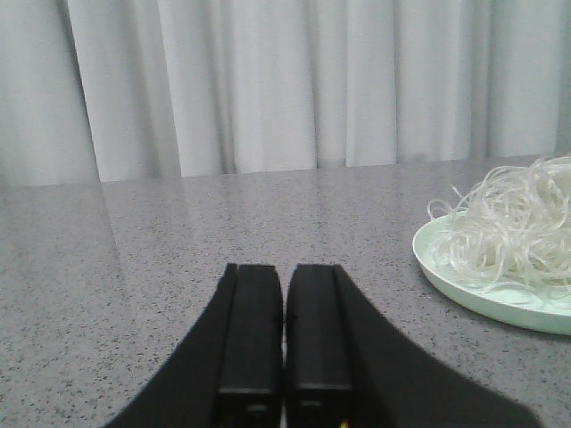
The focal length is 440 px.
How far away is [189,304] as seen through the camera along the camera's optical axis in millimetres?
339

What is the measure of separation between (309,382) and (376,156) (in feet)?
2.15

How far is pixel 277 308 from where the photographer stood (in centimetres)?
9.7

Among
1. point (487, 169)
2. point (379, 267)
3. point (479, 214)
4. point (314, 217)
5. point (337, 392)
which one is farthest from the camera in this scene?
point (487, 169)

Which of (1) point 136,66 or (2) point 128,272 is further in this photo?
(1) point 136,66

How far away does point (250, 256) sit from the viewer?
41.5cm

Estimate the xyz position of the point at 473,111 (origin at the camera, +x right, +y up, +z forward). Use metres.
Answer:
(0.294, 0.130, 0.693)

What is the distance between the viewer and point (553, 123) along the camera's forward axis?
671 millimetres

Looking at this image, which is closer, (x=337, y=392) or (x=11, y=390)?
(x=337, y=392)

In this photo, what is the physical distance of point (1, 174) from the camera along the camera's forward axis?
75.9 cm

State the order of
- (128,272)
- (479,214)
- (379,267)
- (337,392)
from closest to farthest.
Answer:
(337,392) → (479,214) → (379,267) → (128,272)

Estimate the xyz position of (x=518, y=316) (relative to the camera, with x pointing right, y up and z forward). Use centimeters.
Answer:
(14.0, -7.4, 26.6)

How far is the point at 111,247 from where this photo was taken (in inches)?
18.56

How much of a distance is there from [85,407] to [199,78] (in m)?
0.55

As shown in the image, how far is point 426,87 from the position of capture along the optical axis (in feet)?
2.25

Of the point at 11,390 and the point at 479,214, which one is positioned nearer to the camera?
the point at 11,390

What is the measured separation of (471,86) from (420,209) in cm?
28.3

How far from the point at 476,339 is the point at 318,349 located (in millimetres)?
221

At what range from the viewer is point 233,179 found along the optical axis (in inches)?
27.98

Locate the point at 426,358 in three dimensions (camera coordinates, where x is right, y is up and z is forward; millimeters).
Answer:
(24, -28, 74)

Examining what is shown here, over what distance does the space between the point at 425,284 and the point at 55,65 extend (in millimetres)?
643

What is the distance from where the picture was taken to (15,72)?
0.69 meters

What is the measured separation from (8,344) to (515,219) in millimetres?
373
